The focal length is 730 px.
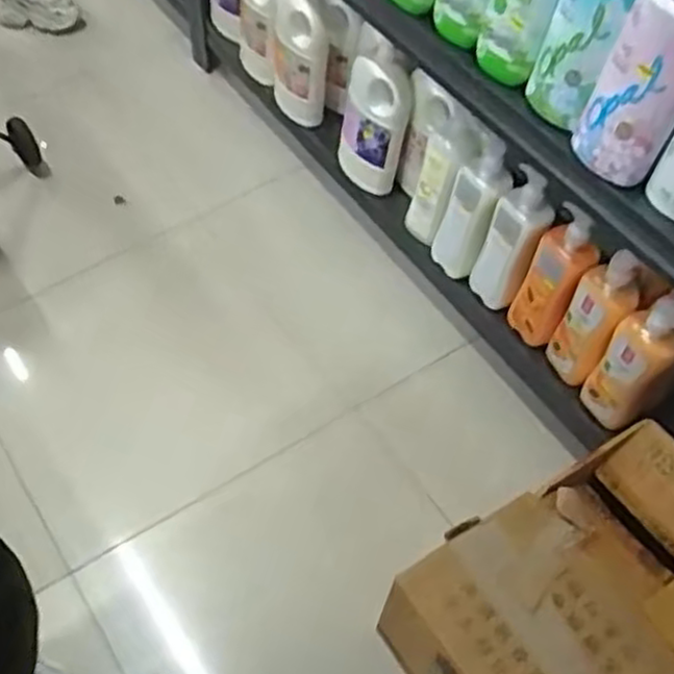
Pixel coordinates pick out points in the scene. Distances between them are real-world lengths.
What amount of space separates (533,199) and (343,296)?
474mm

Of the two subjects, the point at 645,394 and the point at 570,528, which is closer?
the point at 570,528

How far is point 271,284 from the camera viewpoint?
1.559 metres

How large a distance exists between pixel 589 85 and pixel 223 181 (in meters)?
0.878

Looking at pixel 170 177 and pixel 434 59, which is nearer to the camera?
pixel 434 59

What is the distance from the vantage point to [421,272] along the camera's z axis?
1.407m

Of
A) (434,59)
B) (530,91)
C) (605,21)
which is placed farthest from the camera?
(434,59)

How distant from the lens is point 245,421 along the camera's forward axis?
1.416m

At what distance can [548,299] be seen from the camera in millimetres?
1224

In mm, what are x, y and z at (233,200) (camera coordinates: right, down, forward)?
(-227, -285, 1628)

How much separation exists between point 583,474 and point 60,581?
2.666ft

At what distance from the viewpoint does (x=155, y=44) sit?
6.179ft

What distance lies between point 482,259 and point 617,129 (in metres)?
0.387

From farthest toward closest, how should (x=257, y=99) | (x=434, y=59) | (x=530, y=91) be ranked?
1. (x=257, y=99)
2. (x=434, y=59)
3. (x=530, y=91)

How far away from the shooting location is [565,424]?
125.1 centimetres

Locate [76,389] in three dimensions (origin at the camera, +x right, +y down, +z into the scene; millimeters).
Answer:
(-514, 106, 1407)

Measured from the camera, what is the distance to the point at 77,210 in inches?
64.55

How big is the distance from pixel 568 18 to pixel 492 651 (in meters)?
0.777

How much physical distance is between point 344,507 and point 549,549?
1.698ft

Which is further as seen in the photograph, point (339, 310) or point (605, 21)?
point (339, 310)

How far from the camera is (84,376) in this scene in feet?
4.676

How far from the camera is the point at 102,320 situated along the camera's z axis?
4.912 feet

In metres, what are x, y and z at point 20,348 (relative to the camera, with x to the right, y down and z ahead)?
(-0.630, 0.026, 1.421)
